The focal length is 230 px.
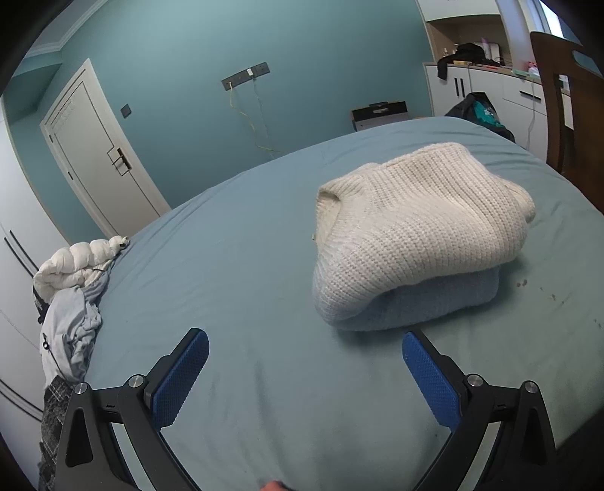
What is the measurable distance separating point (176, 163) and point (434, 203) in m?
1.896

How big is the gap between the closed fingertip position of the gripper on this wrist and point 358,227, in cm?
10.7

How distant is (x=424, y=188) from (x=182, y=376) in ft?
0.761

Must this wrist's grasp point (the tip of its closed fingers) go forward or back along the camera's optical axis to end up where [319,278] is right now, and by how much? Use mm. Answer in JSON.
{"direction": "forward", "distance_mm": 89}

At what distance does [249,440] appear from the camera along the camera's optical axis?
0.217 m

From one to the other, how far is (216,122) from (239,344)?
1634 millimetres

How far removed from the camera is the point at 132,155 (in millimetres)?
1393

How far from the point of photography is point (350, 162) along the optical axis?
60.2 cm

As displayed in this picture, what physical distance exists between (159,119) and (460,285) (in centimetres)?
195.4

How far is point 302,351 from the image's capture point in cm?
29.0

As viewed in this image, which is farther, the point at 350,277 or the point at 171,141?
the point at 171,141

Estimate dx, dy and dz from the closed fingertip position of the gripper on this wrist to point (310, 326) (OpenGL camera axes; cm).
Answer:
(0.9, -5.8, -18.2)

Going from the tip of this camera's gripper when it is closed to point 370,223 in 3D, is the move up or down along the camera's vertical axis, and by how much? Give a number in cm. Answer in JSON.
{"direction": "up", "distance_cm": 6.6}

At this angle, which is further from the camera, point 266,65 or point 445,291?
point 266,65

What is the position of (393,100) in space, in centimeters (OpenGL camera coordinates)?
(68.1, 121.2, -138.1)

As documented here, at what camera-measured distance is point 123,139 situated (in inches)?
50.01

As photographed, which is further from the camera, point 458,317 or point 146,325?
point 146,325

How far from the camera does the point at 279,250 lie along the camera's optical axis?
1.451ft

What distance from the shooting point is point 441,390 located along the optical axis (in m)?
0.067

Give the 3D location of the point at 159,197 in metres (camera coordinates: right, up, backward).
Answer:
(-1.261, 0.534, -1.701)

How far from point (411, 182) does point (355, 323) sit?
0.522 feet

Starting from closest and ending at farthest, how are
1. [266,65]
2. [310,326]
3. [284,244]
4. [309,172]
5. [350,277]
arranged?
[350,277] → [310,326] → [284,244] → [309,172] → [266,65]

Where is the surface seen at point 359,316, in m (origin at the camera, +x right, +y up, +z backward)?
(0.060, -0.062, -0.239)

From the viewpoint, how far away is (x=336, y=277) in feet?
0.655

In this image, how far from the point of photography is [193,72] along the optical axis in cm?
109.2

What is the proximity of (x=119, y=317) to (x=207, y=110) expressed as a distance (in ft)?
4.903

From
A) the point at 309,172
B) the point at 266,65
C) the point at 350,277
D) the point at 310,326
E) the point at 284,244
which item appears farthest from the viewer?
the point at 266,65
